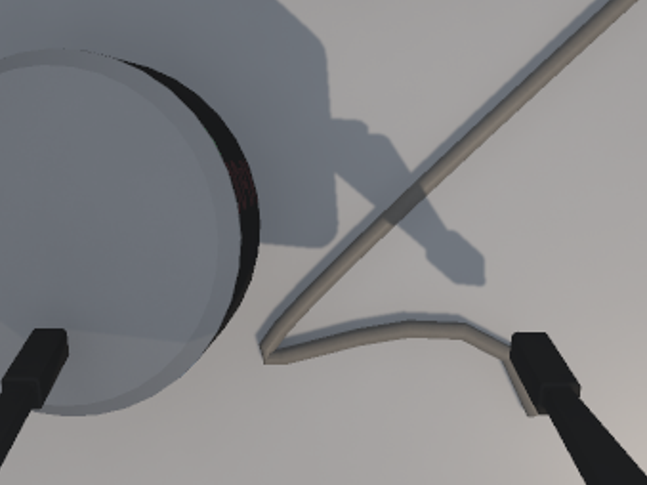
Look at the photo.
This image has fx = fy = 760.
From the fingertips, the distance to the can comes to 5.4 centimetres.
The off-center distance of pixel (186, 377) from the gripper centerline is 2.7 centimetres left.
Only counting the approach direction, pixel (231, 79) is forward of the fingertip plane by 4.6 centimetres.
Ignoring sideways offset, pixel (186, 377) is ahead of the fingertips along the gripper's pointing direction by 2.8 centimetres.
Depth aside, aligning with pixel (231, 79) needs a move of 1.5 centimetres left and 5.0 centimetres up.
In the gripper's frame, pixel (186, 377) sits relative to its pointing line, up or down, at 2.7 centimetres down.
